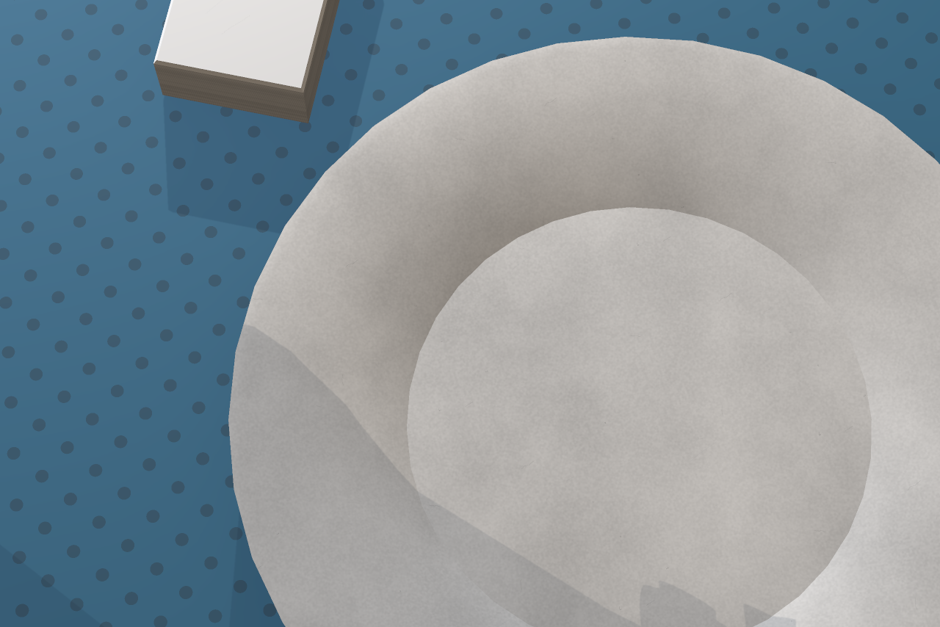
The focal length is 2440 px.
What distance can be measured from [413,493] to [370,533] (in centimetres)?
1.7

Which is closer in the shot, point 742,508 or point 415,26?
point 742,508

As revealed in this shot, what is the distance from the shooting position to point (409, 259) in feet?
2.116

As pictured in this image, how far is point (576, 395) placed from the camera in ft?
2.093

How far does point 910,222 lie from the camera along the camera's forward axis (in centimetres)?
64.5

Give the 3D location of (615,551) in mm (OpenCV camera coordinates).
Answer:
(37, 61, 624)

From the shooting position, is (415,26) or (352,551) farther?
(415,26)

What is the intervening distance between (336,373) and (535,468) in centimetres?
5.7

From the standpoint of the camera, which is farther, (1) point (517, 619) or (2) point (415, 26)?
(2) point (415, 26)

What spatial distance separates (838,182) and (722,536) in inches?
3.97

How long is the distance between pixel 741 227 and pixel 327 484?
131mm

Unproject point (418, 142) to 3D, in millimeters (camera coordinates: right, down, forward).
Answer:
(-14, -46, 651)

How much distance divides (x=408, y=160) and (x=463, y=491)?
9.0 cm

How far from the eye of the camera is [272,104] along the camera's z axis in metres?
0.660

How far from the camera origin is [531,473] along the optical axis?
63.1 centimetres

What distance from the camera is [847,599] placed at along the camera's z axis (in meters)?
0.616

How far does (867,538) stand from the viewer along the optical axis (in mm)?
623

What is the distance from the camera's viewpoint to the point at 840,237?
25.47 inches

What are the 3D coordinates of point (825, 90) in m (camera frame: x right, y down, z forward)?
(0.095, -0.060, 0.655)

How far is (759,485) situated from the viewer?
2.067 ft

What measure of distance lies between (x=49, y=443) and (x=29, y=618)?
0.046m
